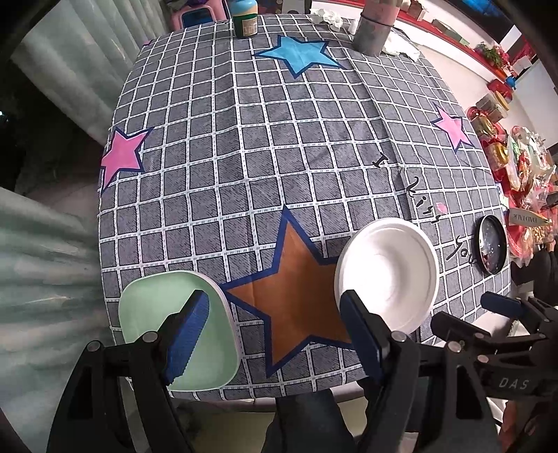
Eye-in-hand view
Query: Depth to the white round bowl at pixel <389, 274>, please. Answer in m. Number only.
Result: 0.23
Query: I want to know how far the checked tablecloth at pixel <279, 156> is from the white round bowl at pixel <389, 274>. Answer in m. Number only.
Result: 0.20
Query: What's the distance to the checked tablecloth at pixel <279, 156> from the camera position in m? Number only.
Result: 0.26
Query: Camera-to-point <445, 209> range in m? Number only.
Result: 0.25
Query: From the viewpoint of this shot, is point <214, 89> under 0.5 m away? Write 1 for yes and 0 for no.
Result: 1
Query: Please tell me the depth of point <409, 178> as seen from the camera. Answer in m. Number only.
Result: 0.26
